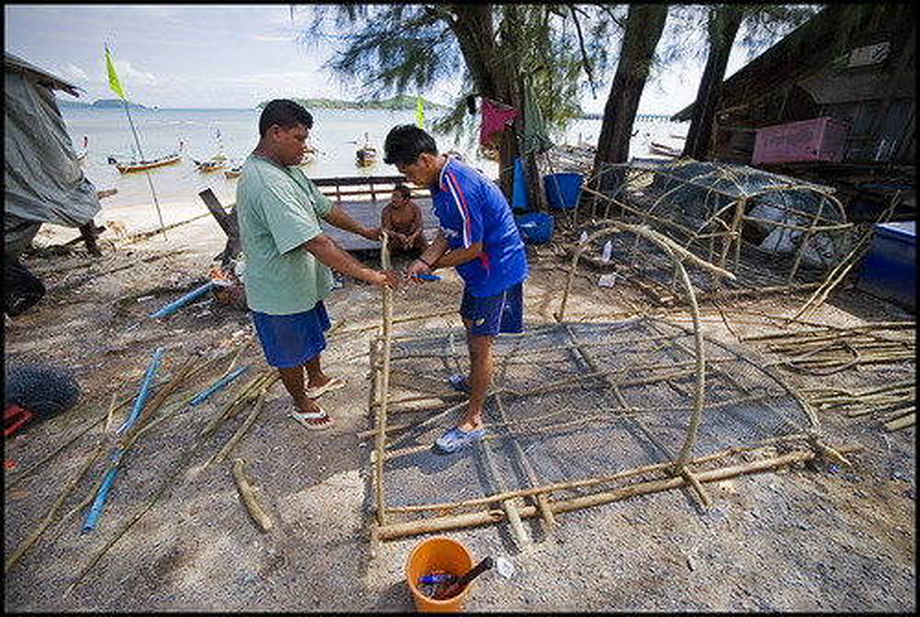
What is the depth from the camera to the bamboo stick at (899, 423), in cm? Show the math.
Edge pixels: (884, 429), (916, 418)
True size across the view ≈ 27.1 cm
Size in pixels = √((916 - 884)² + (429 - 418)²) = 34 px
Focal length ≈ 410 px
Depth = focal length × true size / size in pixels = 410 × 27.1 / 34 = 326.8 cm
